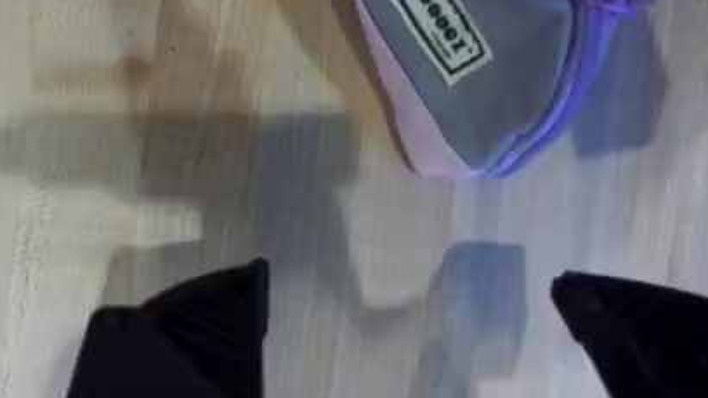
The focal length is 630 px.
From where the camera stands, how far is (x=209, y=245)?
0.260 metres

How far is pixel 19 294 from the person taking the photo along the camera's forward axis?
23.8 centimetres

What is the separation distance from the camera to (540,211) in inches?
11.92

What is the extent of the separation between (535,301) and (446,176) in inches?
2.96

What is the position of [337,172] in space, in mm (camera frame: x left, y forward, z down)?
(7, 277, -11)

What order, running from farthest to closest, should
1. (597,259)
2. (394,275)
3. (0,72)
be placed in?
(597,259) → (394,275) → (0,72)

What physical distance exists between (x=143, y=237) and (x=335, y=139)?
0.302 ft

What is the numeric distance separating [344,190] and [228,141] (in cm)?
5.4

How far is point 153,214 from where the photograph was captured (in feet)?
0.833

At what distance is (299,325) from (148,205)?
82 mm

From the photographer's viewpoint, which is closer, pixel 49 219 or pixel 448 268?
pixel 49 219

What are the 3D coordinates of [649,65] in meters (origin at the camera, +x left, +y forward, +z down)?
(-0.136, 0.321, -0.061)

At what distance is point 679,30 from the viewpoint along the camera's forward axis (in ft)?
1.068

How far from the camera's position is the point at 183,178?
25.8cm

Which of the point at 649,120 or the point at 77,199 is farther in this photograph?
the point at 649,120

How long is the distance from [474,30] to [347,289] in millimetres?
116

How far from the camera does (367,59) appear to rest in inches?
11.11

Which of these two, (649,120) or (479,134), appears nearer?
(479,134)

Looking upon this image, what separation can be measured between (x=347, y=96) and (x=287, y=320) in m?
0.100

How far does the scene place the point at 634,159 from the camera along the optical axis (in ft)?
1.040

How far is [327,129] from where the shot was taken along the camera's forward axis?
0.276m

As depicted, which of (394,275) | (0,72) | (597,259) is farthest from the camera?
(597,259)

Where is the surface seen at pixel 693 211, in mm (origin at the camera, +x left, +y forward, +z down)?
(-160, 325, 7)
